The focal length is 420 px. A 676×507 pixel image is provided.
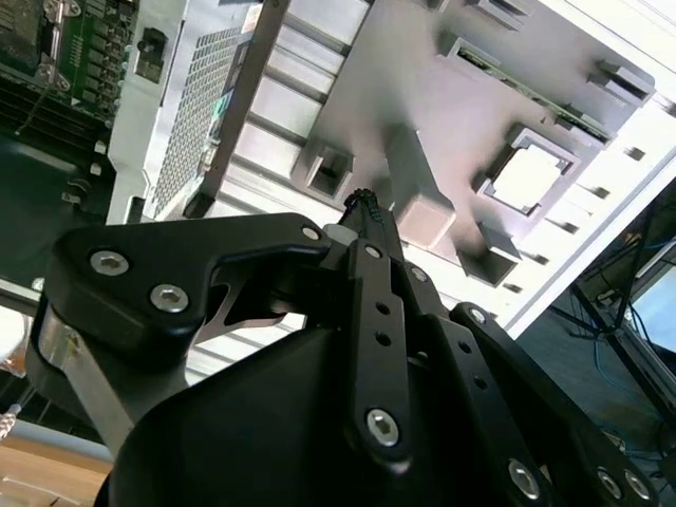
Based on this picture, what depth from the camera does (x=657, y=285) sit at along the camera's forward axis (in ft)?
4.082

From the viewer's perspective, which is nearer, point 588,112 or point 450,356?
point 450,356

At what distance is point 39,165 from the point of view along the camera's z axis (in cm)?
33.6

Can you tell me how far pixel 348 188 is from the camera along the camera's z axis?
369 millimetres

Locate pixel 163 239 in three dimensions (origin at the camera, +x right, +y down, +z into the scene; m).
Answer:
(-0.037, -0.002, 0.090)

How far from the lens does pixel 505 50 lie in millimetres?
304

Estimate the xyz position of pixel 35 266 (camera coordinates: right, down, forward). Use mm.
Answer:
(-178, 10, 244)

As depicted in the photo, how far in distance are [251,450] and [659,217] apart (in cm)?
156.0

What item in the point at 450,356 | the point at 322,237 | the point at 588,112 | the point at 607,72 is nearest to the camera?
the point at 450,356

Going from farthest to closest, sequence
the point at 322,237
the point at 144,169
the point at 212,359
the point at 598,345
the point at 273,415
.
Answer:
the point at 598,345, the point at 212,359, the point at 144,169, the point at 322,237, the point at 273,415

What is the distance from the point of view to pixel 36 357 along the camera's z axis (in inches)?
3.36

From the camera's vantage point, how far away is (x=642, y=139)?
34.1 cm

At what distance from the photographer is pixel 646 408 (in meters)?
1.702

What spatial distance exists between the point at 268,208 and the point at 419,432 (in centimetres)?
32.4

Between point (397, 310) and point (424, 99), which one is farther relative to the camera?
point (424, 99)

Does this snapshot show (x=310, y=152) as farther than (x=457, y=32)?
Yes

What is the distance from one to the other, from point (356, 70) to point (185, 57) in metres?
0.170

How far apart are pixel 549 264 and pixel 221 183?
32.0 centimetres

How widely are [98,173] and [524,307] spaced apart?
0.421m

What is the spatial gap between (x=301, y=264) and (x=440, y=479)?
0.063 meters

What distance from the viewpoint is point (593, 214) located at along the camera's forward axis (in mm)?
379

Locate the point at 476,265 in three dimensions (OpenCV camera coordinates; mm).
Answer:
(130, 14, 388)

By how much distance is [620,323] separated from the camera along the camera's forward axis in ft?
3.519
